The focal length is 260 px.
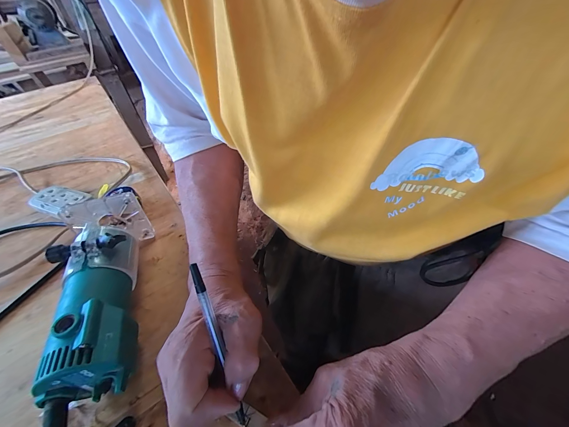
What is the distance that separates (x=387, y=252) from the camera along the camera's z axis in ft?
0.83

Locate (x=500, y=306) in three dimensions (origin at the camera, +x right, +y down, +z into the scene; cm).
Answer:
(16.6, 7.2, 20.3)

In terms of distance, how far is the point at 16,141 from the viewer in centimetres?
73.9

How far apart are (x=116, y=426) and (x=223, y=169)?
269 millimetres

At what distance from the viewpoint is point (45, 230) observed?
441 millimetres

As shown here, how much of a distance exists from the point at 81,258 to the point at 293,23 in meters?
0.31

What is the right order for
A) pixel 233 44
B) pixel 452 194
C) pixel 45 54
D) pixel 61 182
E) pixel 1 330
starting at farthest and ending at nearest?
pixel 45 54, pixel 61 182, pixel 1 330, pixel 452 194, pixel 233 44

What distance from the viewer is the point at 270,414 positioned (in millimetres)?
229

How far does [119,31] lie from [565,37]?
0.30 m

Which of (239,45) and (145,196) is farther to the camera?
(145,196)

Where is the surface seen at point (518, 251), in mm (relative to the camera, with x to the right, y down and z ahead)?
(203, 33, 228)

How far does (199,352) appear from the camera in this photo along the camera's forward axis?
202 millimetres

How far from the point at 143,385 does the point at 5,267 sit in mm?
308

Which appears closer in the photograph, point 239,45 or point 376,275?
point 239,45

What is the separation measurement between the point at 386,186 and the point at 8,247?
572 millimetres

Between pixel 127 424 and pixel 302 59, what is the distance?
322 millimetres

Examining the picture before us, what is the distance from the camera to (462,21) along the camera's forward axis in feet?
0.37

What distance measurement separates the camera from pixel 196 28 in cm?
16.3

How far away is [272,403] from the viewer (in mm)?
235

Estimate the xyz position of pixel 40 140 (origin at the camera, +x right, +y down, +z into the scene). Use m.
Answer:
(-0.679, -0.203, 0.732)

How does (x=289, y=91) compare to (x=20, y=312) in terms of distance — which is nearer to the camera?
(x=289, y=91)

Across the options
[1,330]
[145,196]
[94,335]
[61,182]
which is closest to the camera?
[94,335]

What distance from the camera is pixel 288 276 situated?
0.52 meters
